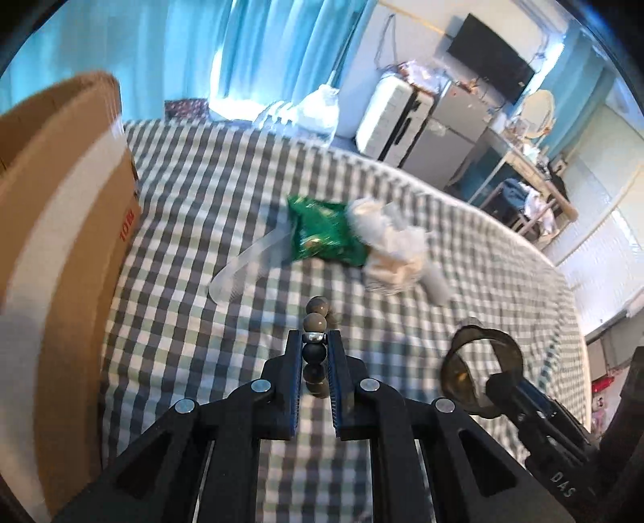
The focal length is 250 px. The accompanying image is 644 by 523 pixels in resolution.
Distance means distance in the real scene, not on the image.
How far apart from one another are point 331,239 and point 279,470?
7.45 inches

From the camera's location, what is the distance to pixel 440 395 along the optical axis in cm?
18.8

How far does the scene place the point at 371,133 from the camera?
4.347 feet

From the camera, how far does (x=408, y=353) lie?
0.20 meters

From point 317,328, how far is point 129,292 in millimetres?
157

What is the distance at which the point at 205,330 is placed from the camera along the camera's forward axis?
0.554 feet

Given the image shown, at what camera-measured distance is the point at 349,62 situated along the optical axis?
121.0 centimetres

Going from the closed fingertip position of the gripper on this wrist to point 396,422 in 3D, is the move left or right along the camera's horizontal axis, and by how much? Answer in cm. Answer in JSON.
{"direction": "right", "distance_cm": 2.3}

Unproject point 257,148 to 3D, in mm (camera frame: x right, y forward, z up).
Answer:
(-61, 242, 138)

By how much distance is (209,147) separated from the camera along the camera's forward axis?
23.0 cm

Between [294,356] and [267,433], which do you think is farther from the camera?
[294,356]

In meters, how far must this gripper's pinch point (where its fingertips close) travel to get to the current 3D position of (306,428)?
0.08

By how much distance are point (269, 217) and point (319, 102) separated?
4.011 ft

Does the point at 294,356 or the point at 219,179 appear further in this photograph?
the point at 219,179

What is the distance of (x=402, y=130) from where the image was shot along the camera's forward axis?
49.44 inches

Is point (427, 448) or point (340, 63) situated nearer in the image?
point (427, 448)

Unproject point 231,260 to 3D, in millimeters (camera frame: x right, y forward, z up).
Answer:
(-68, 200, 11)

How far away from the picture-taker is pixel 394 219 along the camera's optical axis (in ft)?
0.74

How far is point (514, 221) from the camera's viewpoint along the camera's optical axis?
1.33 metres

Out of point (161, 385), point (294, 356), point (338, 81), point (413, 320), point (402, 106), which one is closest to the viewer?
point (294, 356)

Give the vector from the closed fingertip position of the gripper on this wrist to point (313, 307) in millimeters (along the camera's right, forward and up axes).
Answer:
(1, 8, 16)

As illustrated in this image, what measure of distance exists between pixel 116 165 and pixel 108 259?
0.223 feet

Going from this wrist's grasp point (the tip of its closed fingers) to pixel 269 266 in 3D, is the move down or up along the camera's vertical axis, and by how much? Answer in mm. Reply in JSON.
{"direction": "up", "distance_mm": 41}

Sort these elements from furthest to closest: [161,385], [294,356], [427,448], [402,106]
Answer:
1. [402,106]
2. [161,385]
3. [294,356]
4. [427,448]

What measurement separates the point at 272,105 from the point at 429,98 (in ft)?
3.13

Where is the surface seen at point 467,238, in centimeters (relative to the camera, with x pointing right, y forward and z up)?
(20.9, 28.4, 4.8)

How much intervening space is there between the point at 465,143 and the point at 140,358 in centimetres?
183.6
